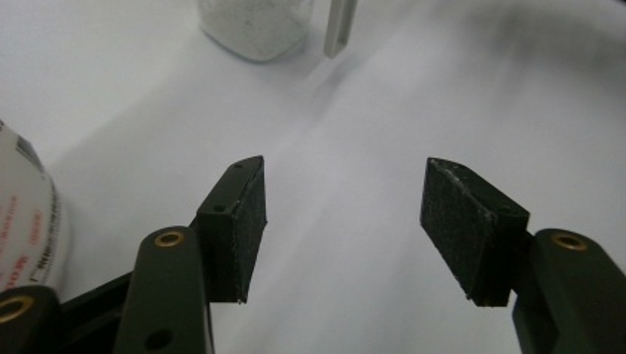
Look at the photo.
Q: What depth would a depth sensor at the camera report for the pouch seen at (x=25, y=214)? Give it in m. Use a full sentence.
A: The camera is separated from the pouch seen at (x=25, y=214) by 0.120 metres.
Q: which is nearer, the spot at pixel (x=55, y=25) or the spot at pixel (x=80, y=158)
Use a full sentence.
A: The nearer to the camera, of the spot at pixel (x=55, y=25) and the spot at pixel (x=80, y=158), is the spot at pixel (x=80, y=158).
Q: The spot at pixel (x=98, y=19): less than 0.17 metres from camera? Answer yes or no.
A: No
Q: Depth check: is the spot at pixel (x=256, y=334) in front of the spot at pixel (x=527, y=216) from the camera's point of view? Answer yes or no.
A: No
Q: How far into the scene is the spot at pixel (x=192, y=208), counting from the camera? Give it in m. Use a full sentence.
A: The z-distance from the camera to the spot at pixel (x=192, y=208) is 0.178 metres.
